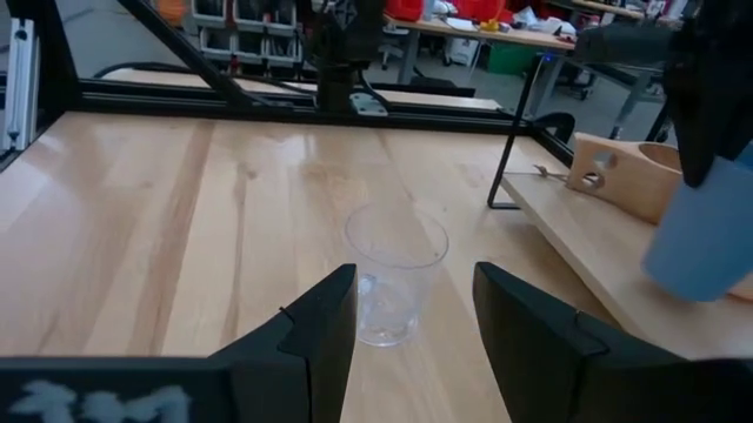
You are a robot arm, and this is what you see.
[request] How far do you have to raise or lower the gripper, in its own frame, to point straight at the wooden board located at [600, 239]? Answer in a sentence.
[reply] It's 97 mm down in the gripper's frame.
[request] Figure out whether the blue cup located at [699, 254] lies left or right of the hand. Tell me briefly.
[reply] Easy: right.
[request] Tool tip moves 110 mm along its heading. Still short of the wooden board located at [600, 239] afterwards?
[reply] Yes.
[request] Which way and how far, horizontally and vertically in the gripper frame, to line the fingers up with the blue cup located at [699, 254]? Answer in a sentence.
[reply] Shift 221 mm right and 68 mm down.
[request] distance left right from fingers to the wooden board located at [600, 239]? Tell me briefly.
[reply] Close to 205 mm right.
